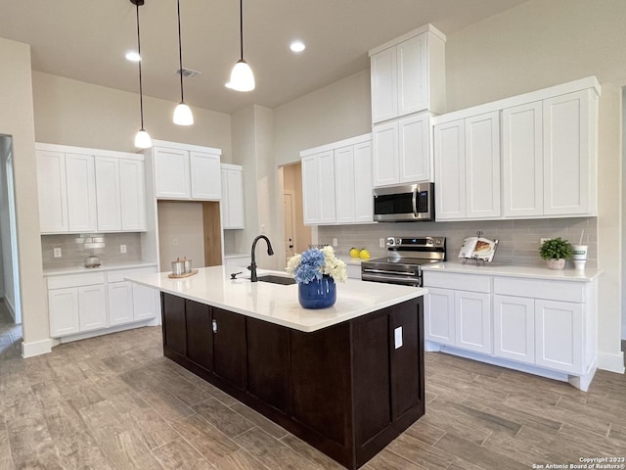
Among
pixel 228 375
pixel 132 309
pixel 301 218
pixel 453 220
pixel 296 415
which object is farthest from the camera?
pixel 301 218

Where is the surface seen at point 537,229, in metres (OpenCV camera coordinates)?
(2.14, -0.05, 3.32)

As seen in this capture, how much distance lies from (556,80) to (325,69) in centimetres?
265

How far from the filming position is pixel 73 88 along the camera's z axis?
187 inches

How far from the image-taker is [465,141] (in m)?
3.44

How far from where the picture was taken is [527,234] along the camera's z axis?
3379 millimetres

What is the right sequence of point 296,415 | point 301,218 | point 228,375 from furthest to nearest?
point 301,218 > point 228,375 > point 296,415

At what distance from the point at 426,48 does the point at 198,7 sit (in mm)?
2333

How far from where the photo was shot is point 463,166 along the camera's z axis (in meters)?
3.47

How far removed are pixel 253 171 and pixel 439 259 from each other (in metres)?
3.43

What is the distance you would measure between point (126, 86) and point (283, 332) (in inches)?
182

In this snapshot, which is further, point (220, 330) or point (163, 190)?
point (163, 190)

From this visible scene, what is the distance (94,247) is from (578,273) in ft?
18.4

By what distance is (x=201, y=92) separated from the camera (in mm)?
5328

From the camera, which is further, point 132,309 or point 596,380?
point 132,309

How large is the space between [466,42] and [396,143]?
4.22ft

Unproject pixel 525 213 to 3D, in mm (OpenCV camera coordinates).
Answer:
(1892, -187, 3100)

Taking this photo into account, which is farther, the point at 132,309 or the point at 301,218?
the point at 301,218

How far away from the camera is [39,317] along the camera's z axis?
12.9 ft

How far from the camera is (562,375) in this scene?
287 cm

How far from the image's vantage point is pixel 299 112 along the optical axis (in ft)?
18.6

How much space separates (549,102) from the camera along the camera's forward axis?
2.94m

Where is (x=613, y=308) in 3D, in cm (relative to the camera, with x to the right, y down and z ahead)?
(262, 64, 304)
